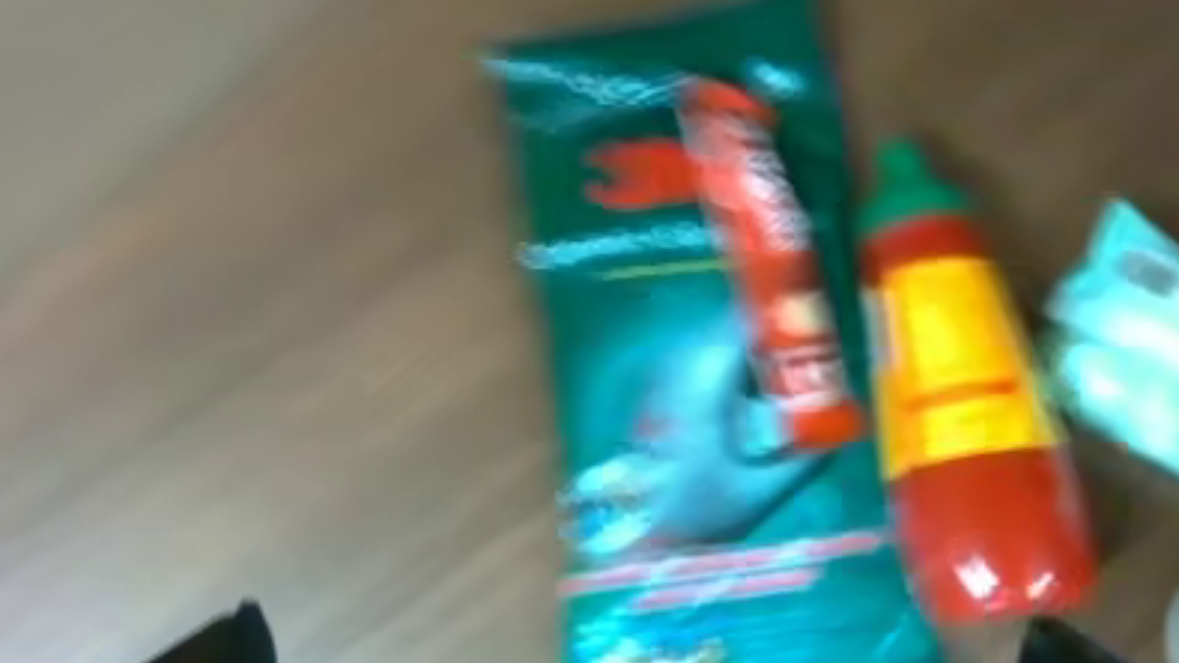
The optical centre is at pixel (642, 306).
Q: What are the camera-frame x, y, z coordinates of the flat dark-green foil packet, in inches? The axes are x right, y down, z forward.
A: (0.9, 1.4, 15.2)
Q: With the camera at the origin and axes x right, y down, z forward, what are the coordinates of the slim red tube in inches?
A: (2.0, -0.7, 15.4)
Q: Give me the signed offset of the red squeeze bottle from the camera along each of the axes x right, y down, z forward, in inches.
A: (4.3, 1.5, 12.9)
